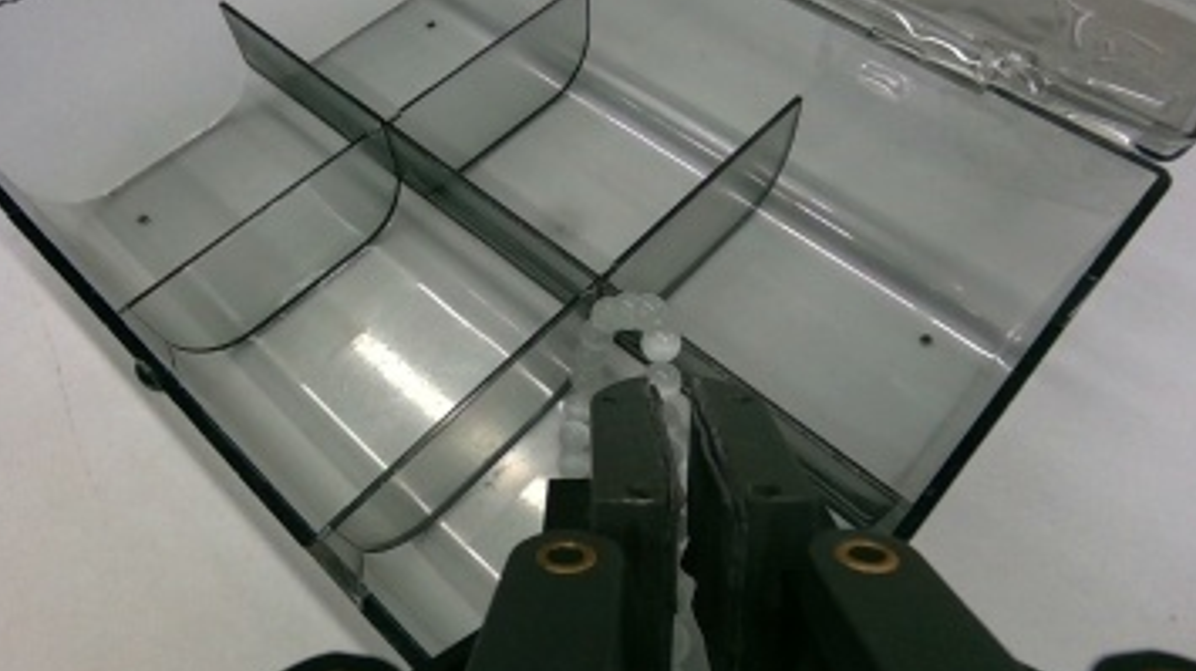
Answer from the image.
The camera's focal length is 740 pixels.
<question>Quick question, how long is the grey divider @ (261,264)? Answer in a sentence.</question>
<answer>The physical length of the grey divider @ (261,264) comes to roughly 6.1 centimetres.</answer>
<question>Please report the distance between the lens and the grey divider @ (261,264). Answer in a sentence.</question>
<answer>The grey divider @ (261,264) has a depth from the camera of 16.1 centimetres.</answer>
